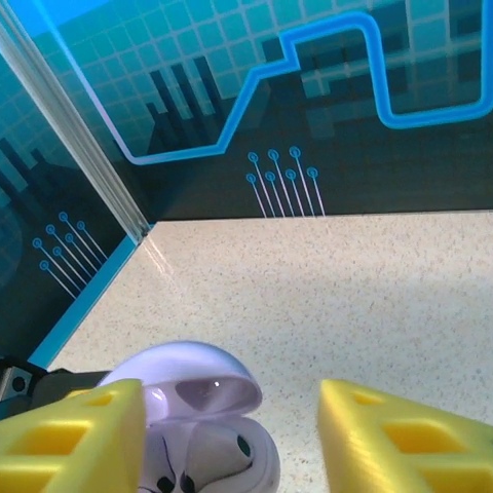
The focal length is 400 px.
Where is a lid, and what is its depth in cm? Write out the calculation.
Location: (193, 380)
Edge pixels: (175, 342), (183, 420)
Size in the image = sqrt((183 - 175)**2 + (420 - 342)**2) = 78 px
Real size ~ 2.2 cm
Distance = focal length * real size / size in the image = 400 * 2.2 / 78 = 11.3 cm
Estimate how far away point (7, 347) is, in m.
0.687
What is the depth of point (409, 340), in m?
0.457
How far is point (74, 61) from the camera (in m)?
0.676
